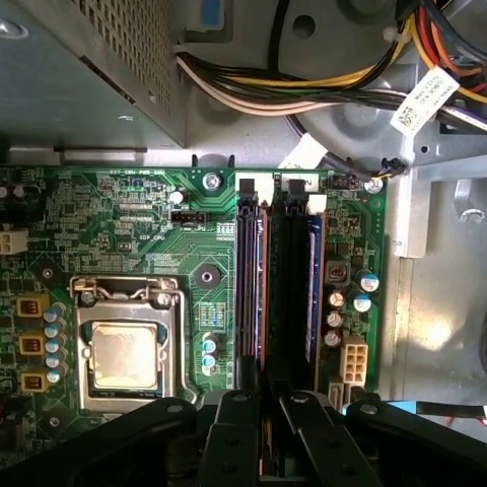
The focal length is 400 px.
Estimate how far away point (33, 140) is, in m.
0.171
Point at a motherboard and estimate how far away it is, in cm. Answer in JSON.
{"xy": [77, 294], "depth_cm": 18.6}
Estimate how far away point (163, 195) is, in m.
0.182
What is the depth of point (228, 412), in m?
0.108
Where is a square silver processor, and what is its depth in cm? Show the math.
Location: (124, 345)
Edge pixels: (123, 388), (125, 321)
Size in pixels = √((125 − 123)² + (388 − 321)²) = 67 px
Actual size ≈ 3.3 cm
Depth = focal length × actual size / size in pixels = 400 × 3.3 / 67 = 19.7 cm
